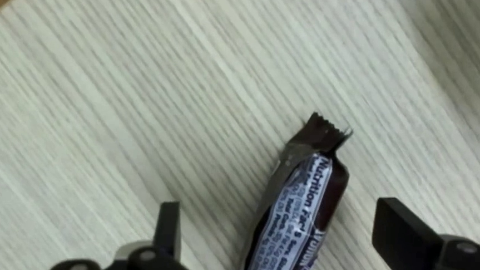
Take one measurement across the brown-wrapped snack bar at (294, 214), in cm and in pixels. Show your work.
Real span ~ 2.9 cm
Edge pixels: (261, 200), (327, 228)
Span in pixels = sqrt((327 - 261)**2 + (228 - 200)**2) = 72 px
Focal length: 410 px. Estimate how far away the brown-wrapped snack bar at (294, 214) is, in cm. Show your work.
Distance = focal length * real span / span in pixels = 410 * 2.9 / 72 = 16.5 cm
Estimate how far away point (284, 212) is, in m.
0.15
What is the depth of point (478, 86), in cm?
17.9
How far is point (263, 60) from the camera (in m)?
0.17
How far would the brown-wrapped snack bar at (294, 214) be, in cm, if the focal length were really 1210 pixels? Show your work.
Distance = focal length * real span / span in pixels = 1210 * 2.9 / 72 = 48.7 cm
